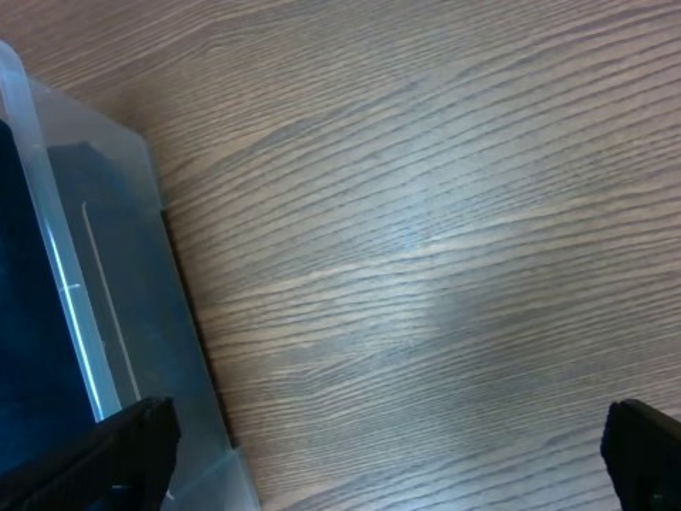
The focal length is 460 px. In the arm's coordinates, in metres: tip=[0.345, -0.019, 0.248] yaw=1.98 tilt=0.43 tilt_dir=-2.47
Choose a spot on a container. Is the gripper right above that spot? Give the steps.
Container: at (84, 155)
Spot straight below the gripper: (434, 296)
Offset right in the picture: about -0.221 m
Offset up in the picture: about 0.096 m
Picture right, in the arm's axes = (cos(yaw), sin(yaw)) = (cos(1.98), sin(1.98)) = (-0.398, 0.917)
Picture up, in the arm's axes = (-sin(yaw), cos(yaw)) = (-0.917, -0.398)
Move = offset right * picture right + offset up * picture up = -0.221 * (-0.398, 0.917) + 0.096 * (-0.917, -0.398) = (0.000, -0.241) m
Target = tip + move = (0.345, -0.019) + (0.000, -0.241) = (0.345, -0.260) m
Length of the move = sqrt(0.000^2 + (-0.241)^2) = 0.241 m
Lined up (within 0.02 m)? 0.241 >= 0.02, so no
